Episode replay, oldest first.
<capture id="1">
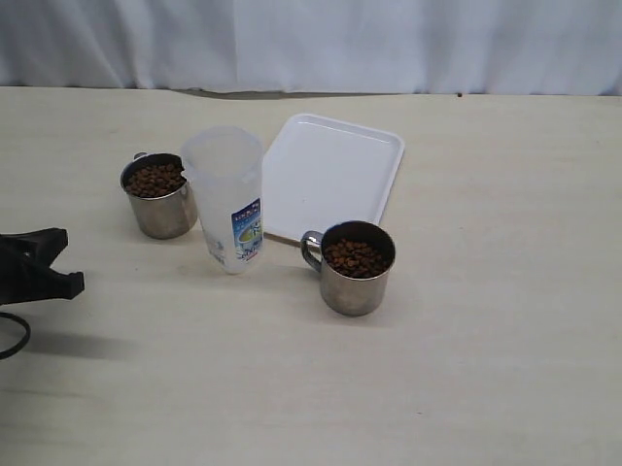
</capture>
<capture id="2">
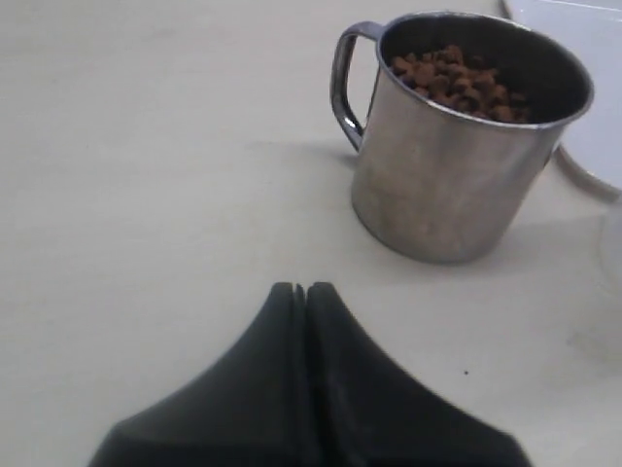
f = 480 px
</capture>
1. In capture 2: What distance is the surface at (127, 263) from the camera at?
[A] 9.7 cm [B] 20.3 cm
B
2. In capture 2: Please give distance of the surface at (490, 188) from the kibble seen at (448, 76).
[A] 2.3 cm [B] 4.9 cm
B
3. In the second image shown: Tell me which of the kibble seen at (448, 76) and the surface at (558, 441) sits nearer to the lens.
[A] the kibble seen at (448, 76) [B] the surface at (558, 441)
B
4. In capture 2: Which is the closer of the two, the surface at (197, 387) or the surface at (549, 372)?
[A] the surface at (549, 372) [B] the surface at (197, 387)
B
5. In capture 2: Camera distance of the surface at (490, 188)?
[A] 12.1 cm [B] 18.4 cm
B
